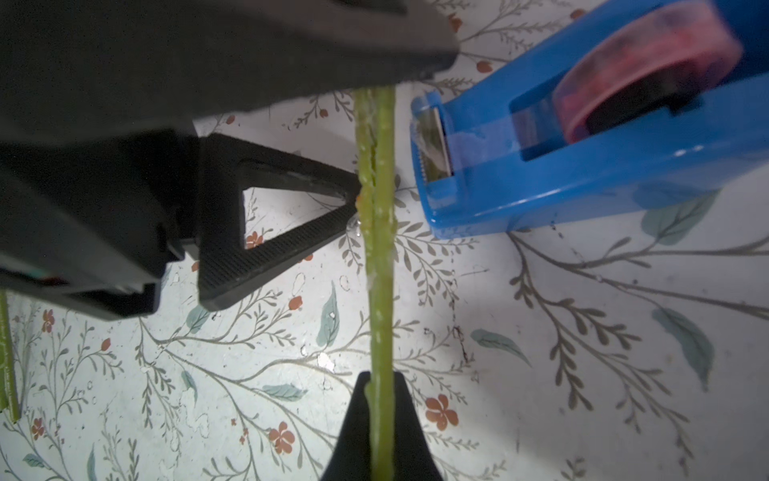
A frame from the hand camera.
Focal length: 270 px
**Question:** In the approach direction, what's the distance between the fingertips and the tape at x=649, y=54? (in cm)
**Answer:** 2.1cm.

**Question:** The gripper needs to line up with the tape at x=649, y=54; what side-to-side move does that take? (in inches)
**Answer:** Right by 2.7in.

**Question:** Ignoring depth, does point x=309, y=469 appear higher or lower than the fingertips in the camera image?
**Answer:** Lower.

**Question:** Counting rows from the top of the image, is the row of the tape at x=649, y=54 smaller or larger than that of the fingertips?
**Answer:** Smaller.

